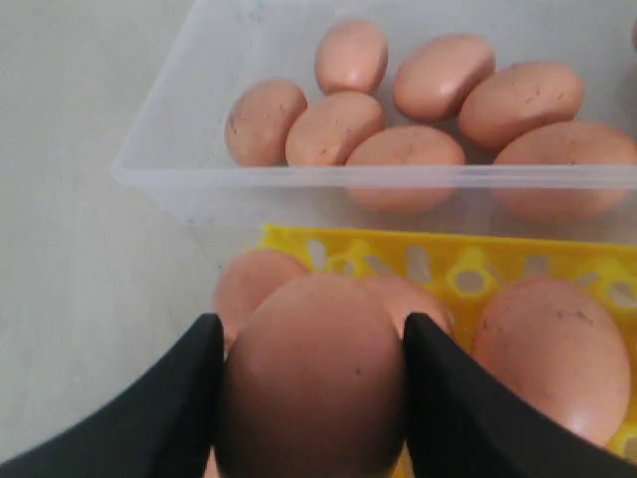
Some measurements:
The estimated depth of the spot at pixel 141,387 from the camera is 82 millimetres.
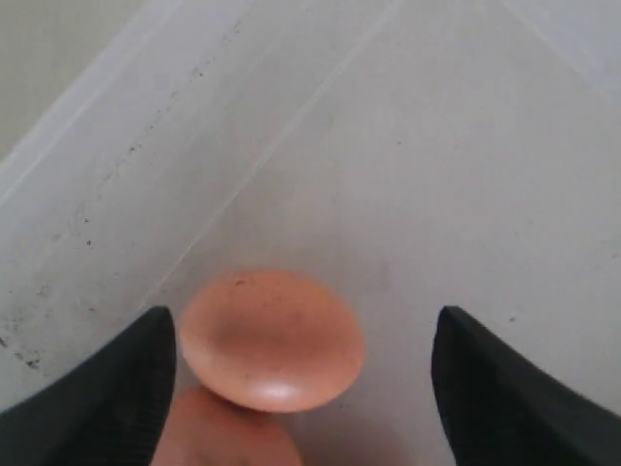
The estimated depth of the spot at pixel 558,146 from the camera is 196 millimetres.
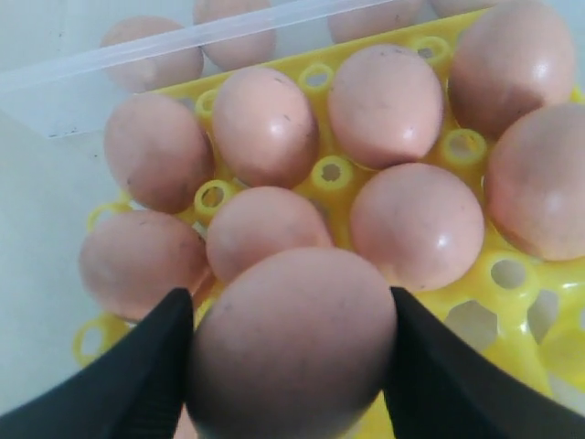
The estimated depth of the spot at pixel 570,113 from the camera is 135 millimetres.
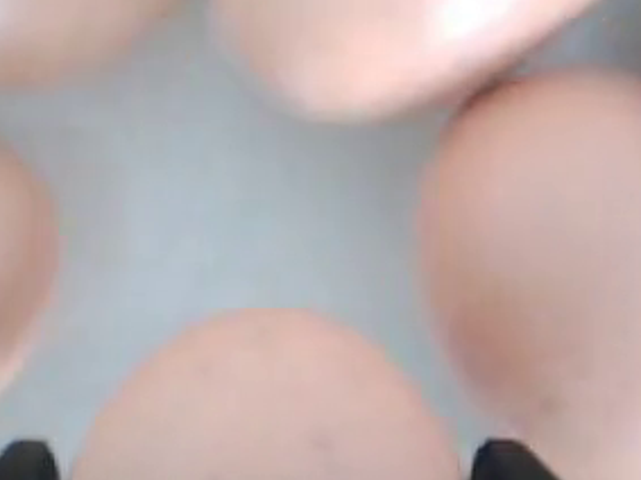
The estimated depth of the spot at pixel 542,161 from the camera is 126 millimetres.
